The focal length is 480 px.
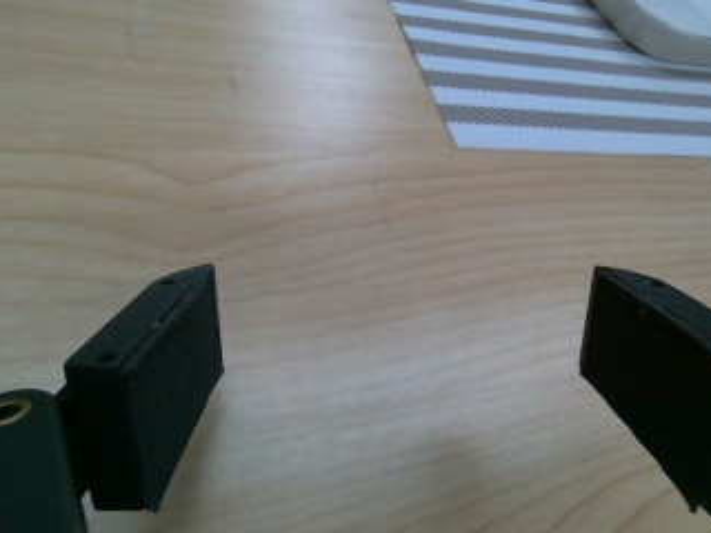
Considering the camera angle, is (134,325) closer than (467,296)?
Yes

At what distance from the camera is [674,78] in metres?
0.256

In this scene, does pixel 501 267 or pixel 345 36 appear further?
pixel 345 36

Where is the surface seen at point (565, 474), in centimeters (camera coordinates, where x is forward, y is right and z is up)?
(11.8, 5.2, -5.1)

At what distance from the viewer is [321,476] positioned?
0.106 m

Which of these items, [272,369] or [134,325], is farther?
[272,369]

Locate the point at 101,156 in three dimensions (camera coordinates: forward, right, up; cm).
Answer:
(14.3, -7.6, 3.3)

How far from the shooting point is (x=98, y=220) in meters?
0.130

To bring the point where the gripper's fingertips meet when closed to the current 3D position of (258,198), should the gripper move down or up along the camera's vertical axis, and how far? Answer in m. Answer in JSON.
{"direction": "up", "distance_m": 0.027}

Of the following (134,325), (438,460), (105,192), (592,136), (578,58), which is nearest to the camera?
(134,325)

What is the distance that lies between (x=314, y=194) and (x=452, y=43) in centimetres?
12.4

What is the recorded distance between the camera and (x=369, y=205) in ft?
0.510

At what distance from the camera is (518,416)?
12.4 cm

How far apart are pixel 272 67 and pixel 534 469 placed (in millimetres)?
163

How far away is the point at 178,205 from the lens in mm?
139

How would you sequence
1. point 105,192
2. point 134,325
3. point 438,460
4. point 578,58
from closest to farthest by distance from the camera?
point 134,325, point 438,460, point 105,192, point 578,58

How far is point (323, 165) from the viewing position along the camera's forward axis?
0.161 meters

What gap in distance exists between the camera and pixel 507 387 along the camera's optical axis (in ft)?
0.421

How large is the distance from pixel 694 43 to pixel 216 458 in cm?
30.0

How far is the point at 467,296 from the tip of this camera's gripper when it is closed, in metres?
0.038

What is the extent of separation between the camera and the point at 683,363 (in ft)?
0.235

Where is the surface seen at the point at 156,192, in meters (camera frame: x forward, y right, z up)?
(0.140, -0.058, 0.022)

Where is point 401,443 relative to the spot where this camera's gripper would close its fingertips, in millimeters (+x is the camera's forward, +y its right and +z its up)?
(2, 0, -36)

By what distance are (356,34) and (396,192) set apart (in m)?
0.094

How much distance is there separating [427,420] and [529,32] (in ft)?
0.724

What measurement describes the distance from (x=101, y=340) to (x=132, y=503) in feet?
0.075

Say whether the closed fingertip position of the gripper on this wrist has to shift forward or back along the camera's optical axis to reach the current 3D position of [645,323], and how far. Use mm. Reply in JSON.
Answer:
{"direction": "back", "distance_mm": 33}
